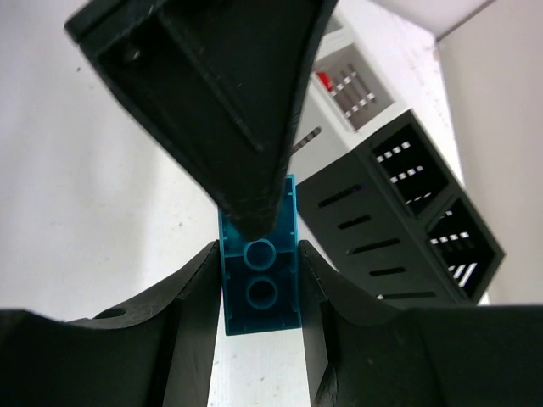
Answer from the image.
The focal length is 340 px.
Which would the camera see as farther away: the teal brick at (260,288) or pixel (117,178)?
Pixel (117,178) is further away.
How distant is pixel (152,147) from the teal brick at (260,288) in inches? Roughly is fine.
About 10in apart.
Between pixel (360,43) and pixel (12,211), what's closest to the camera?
Pretty sure it's pixel (12,211).
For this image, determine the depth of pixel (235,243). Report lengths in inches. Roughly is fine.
Maybe 5in.
